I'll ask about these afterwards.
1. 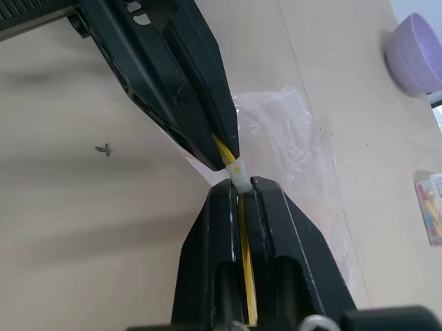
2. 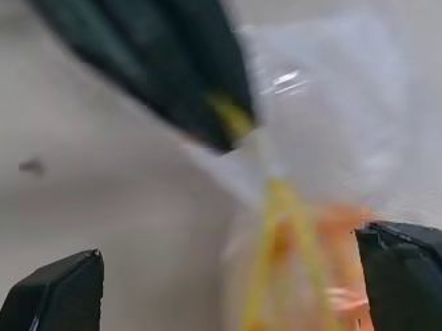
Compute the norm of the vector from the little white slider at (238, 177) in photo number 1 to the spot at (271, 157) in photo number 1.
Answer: Close to 12.0 cm.
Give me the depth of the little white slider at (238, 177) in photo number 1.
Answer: Somewhere near 9.3 cm.
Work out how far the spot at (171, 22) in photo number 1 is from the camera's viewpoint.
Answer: It's about 8.9 cm away.
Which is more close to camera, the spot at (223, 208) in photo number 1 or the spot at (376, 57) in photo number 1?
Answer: That would be the spot at (223, 208) in photo number 1.
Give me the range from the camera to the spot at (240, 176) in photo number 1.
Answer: Around 9.3 cm.
